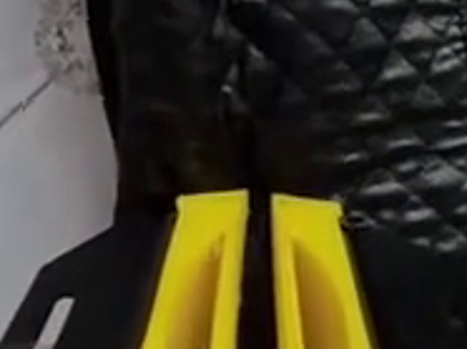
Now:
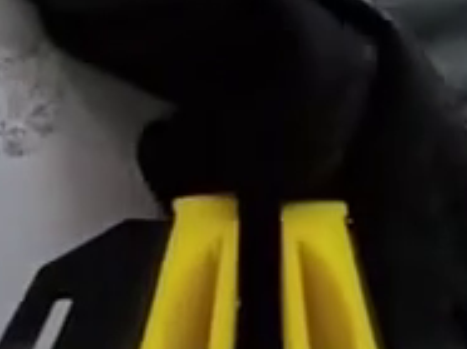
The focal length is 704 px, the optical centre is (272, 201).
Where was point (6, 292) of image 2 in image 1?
out of view
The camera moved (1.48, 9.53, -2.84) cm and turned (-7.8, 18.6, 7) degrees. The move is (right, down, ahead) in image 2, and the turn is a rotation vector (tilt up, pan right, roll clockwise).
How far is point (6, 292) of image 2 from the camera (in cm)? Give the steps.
Same point in image 1: out of view, so can't triangulate
Depth ≈ 18.6 cm
